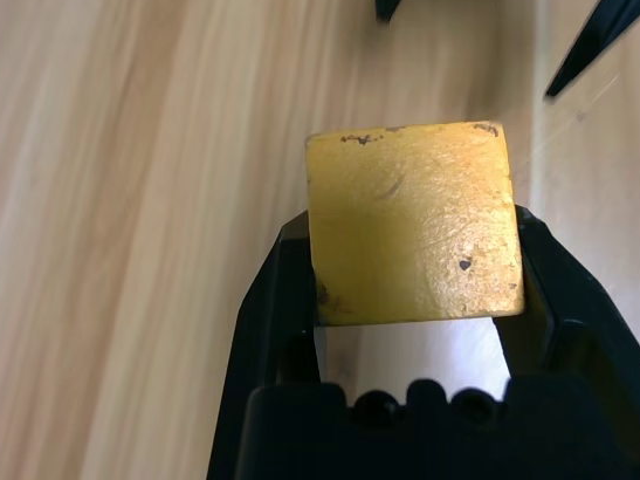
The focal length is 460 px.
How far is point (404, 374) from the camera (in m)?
0.229
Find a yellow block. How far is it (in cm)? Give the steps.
Position in the image: (413, 216)
Edge pixels: (310, 231), (515, 216)
Size in the image = √((515 - 310)² + (231 - 216)²) = 206 px
True size ≈ 4.4 cm
Distance = focal length × true size / size in the image = 460 × 4.4 / 206 = 9.8 cm
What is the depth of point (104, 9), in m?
0.296
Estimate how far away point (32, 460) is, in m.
0.238
